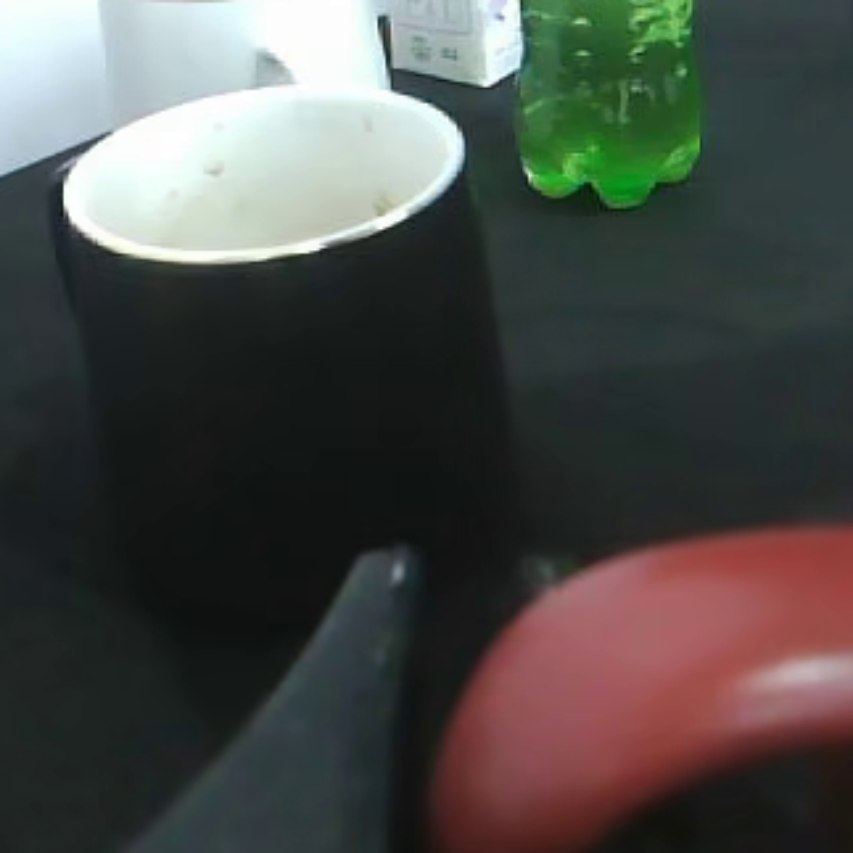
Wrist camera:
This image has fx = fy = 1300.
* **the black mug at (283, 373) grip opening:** 79 mm.
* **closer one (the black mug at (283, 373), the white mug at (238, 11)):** The black mug.
